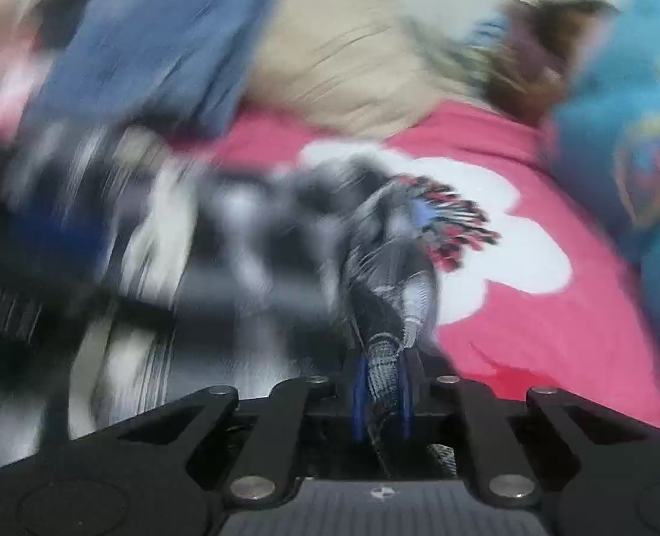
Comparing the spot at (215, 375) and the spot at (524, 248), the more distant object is the spot at (524, 248).
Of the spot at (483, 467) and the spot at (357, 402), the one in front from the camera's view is the spot at (483, 467).
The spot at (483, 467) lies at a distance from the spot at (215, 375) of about 12.8 centimetres.
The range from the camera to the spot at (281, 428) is 7.7 centimetres.
